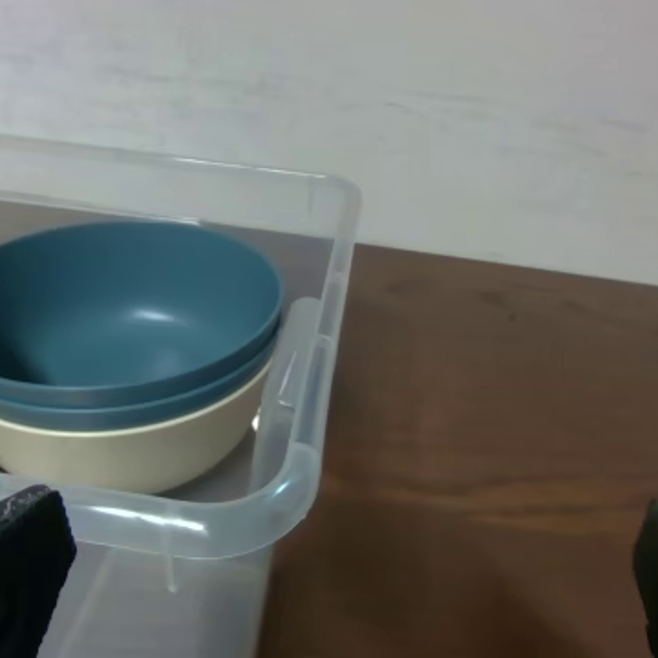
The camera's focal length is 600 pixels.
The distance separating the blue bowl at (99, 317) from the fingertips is 30.1 centimeters.
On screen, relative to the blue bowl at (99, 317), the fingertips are lower.
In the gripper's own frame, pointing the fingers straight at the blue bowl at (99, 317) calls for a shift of 14.8 centimeters left and 7.1 centimeters down.
